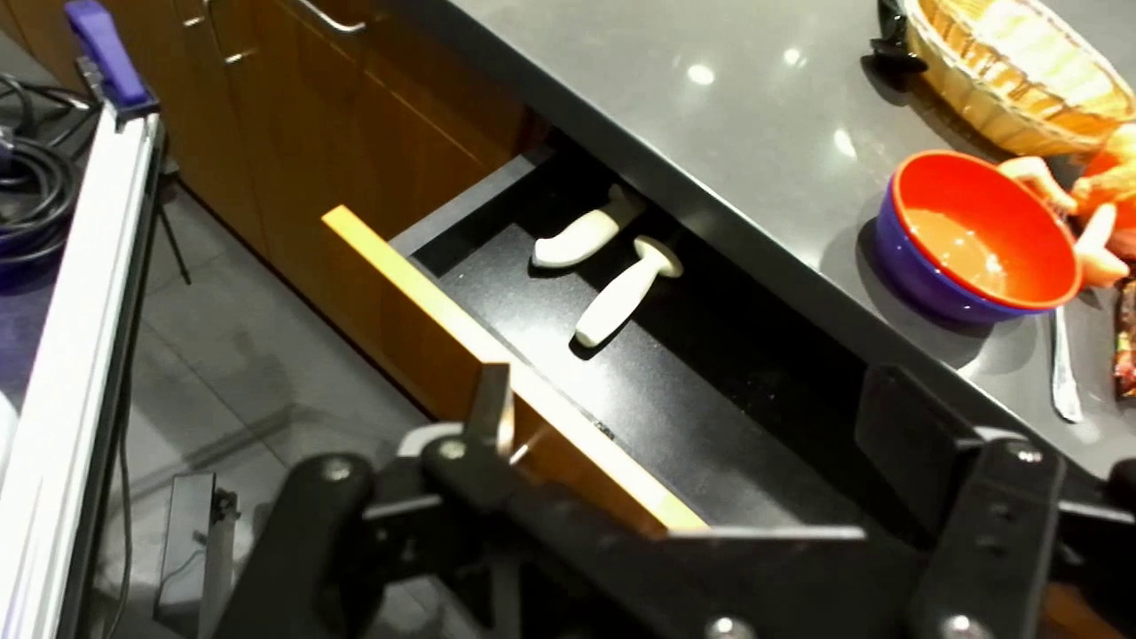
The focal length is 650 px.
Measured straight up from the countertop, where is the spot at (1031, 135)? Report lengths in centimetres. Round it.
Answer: 4
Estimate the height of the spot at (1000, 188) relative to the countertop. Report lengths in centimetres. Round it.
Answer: 4
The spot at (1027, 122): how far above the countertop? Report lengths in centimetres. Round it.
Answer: 5
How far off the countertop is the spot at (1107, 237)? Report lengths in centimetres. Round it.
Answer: 3
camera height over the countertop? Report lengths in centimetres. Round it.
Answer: 32
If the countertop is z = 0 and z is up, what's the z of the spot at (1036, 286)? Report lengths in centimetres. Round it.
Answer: 3
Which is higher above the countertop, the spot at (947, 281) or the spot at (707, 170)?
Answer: spot at (947, 281)
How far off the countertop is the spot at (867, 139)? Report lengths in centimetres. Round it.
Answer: 0
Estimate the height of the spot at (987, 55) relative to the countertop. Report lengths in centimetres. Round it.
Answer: 7
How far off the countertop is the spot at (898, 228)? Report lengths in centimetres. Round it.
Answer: 4
